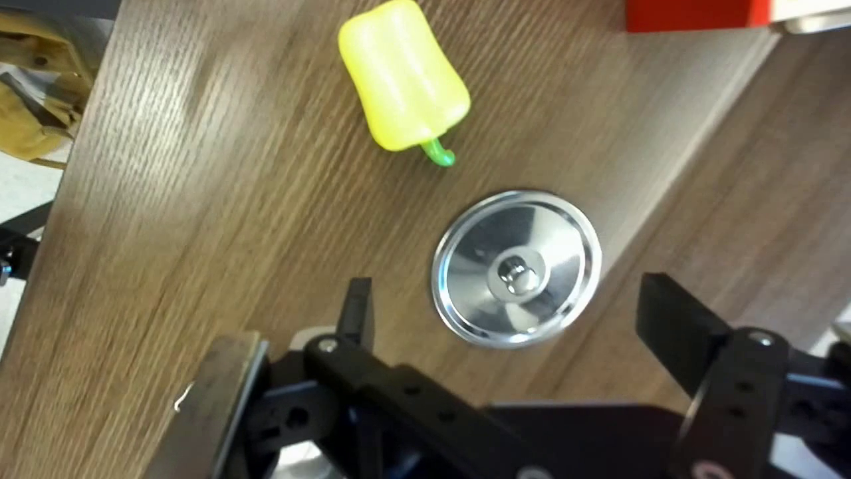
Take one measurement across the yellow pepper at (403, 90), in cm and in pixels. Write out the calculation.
Physical span ≈ 4.6 cm
Edges: (363, 109), (453, 68)
Span in pixels = √((453 - 363)² + (109 - 68)²) = 99 px
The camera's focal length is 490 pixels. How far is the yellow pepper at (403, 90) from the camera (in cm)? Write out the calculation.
Distance from the camera = focal length · physical span / span in pixels = 490 · 4.6 / 99 = 22.8 cm
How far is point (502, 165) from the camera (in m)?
0.274
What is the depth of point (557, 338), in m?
0.320
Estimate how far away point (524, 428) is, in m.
0.084
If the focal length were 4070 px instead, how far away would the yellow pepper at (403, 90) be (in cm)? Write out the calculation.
Distance from the camera = focal length · physical span / span in pixels = 4070 · 4.6 / 99 = 189.1 cm
